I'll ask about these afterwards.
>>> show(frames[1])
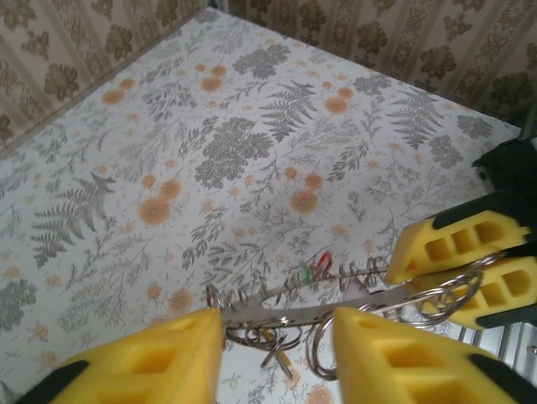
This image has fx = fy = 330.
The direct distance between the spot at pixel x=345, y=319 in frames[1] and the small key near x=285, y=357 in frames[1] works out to 337mm.
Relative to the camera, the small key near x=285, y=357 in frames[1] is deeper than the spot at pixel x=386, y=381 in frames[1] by 325mm.
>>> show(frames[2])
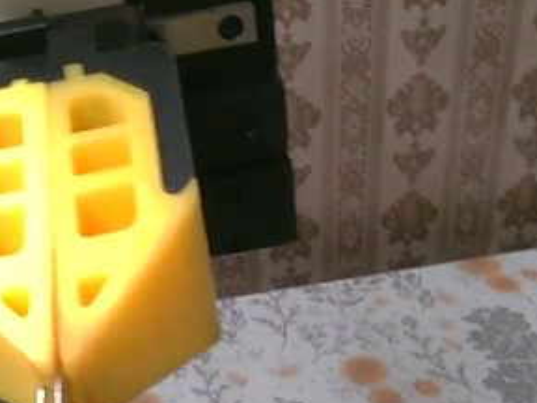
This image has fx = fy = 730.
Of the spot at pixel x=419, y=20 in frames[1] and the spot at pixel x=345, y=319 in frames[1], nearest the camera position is the spot at pixel x=345, y=319 in frames[1].
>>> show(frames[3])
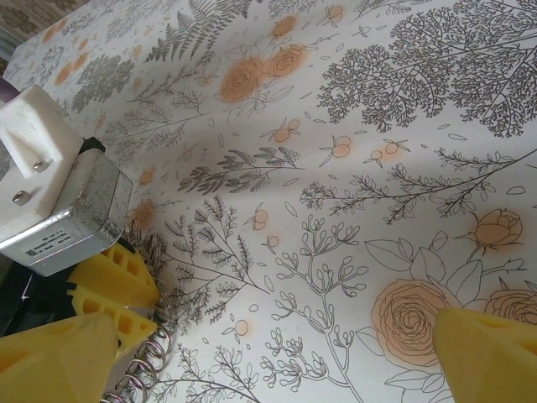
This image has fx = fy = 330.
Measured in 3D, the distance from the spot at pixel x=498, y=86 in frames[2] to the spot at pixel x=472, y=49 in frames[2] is 56mm.
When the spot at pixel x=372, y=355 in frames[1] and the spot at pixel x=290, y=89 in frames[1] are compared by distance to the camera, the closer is the spot at pixel x=372, y=355 in frames[1].
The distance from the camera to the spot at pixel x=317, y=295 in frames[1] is 420mm.
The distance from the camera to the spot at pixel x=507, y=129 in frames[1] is 580mm.
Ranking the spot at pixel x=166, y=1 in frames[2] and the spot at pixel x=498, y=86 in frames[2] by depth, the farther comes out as the spot at pixel x=498, y=86 in frames[2].
